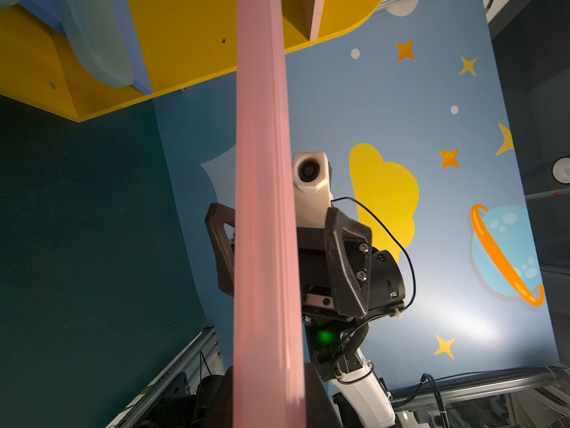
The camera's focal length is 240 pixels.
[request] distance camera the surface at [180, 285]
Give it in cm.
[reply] 60.0 cm
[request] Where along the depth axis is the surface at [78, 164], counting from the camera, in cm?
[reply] 37.3 cm
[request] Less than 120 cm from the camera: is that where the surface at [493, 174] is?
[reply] yes
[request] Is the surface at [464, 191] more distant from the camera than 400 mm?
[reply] yes
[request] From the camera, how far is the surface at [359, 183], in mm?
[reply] 704 mm
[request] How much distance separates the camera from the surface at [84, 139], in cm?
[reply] 40.1 cm
